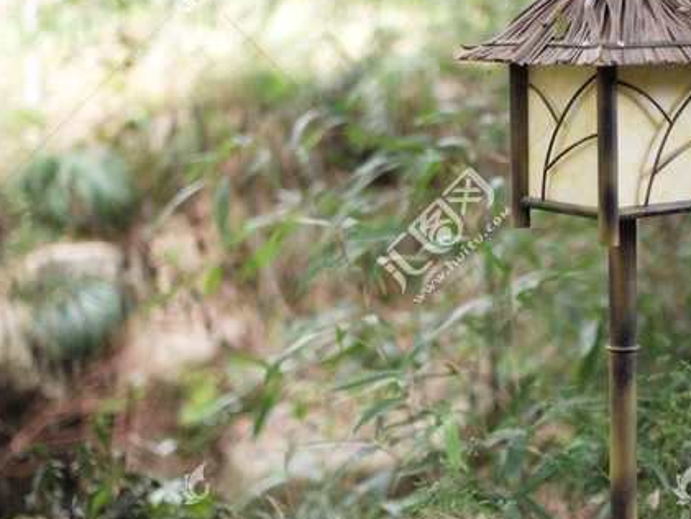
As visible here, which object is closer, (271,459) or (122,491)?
(122,491)

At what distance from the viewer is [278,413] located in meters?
3.95

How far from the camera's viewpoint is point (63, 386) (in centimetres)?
403

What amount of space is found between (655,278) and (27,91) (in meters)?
3.37

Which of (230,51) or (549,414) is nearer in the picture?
(549,414)

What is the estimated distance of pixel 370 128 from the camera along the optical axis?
432cm

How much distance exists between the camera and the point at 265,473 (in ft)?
11.2

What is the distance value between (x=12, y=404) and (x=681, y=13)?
3.18 meters

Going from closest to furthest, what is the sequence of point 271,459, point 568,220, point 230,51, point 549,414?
point 549,414
point 568,220
point 271,459
point 230,51

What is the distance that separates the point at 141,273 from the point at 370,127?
1.28 meters

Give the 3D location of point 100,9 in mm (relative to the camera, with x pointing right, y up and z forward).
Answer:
(-1210, 1252, 4859)

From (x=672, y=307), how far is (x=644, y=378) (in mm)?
906

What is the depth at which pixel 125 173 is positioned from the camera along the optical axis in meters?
4.77

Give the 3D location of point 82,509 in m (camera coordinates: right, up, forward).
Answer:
(-0.59, -0.57, 2.24)

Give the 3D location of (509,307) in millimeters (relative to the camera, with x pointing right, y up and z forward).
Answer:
(392, -115, 2233)

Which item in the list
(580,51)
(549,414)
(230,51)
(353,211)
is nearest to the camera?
(580,51)

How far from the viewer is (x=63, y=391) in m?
4.01

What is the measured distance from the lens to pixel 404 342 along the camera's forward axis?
3.57 m

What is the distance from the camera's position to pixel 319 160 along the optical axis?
465cm

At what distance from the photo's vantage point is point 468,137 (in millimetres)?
3368

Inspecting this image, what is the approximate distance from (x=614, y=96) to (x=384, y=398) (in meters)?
1.00

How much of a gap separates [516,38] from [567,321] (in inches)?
54.4

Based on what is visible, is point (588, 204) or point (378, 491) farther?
point (378, 491)
